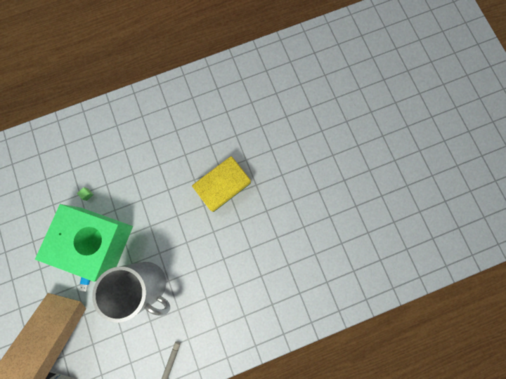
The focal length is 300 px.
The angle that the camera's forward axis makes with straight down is 9 degrees.
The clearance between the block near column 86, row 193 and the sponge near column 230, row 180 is 199 mm.
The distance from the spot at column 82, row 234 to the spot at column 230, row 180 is 279 mm.
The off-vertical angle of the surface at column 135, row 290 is 90 degrees.
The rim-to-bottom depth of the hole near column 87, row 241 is 59 mm.
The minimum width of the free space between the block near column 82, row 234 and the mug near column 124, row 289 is 21 mm.
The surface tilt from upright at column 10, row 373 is 57 degrees.
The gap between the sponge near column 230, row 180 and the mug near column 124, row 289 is 143 mm.
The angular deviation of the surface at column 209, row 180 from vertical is 90 degrees.
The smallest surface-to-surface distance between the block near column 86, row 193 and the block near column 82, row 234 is 16 mm.
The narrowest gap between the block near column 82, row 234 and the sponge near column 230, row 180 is 138 mm.
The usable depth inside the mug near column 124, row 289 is 102 mm.
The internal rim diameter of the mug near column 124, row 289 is 72 mm.
